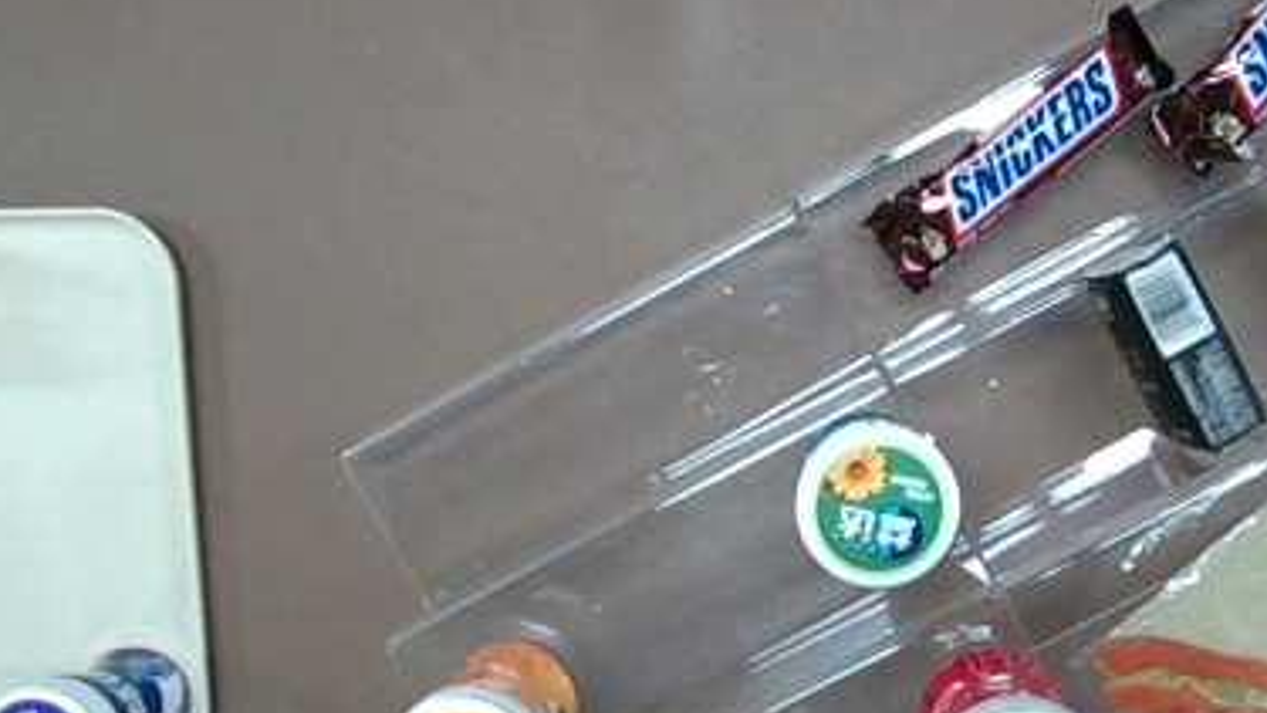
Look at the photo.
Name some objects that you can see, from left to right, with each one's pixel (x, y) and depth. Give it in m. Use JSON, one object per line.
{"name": "wrapped snack package", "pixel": [927, 224], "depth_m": 0.547}
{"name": "black box", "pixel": [1177, 353], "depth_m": 0.454}

